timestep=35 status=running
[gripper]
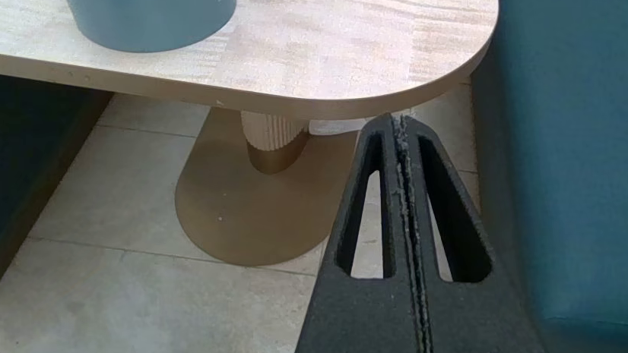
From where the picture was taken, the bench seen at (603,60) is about 78.0 centimeters away.
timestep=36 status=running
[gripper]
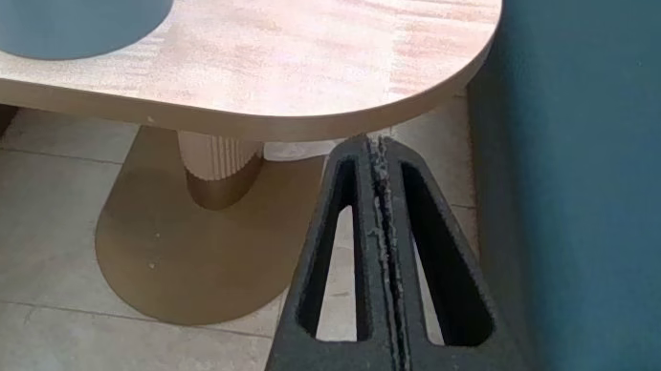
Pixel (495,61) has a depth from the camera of 91.1 centimeters.
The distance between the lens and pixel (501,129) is 84.8 centimeters.
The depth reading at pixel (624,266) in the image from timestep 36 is 63.1 centimeters.
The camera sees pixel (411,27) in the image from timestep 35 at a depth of 35.9 centimeters.
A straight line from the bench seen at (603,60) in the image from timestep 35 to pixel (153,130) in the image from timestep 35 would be 102.7 centimeters long.
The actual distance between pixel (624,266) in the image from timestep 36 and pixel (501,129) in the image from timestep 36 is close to 27.8 centimeters.
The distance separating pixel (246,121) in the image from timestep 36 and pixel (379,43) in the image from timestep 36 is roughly 9.5 centimeters.
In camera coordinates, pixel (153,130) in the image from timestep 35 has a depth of 127.1 centimeters.
